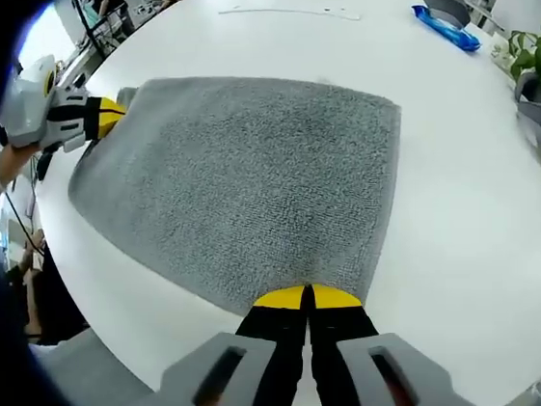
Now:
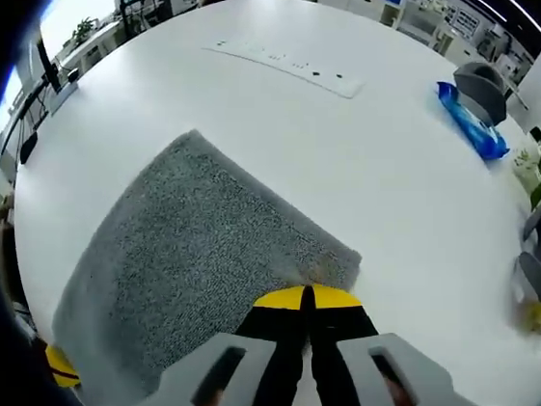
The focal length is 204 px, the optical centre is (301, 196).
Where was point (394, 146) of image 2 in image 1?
[397, 40]
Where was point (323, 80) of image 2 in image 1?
[334, 12]
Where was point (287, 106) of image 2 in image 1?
[319, 26]
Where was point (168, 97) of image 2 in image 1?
[216, 38]
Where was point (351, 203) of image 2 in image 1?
[387, 63]
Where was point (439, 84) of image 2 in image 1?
[413, 7]
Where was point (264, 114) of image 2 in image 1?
[306, 30]
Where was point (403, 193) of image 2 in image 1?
[414, 60]
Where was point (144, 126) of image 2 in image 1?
[205, 55]
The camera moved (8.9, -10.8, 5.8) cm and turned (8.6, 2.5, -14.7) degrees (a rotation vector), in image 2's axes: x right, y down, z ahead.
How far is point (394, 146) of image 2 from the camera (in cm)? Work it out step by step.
Same point in image 1: (397, 40)
Lens distortion: too large to triangulate
Depth ~ 20.1 cm
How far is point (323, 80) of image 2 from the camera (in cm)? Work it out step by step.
Same point in image 1: (334, 12)
Lens distortion: too large to triangulate
Depth ~ 23.8 cm
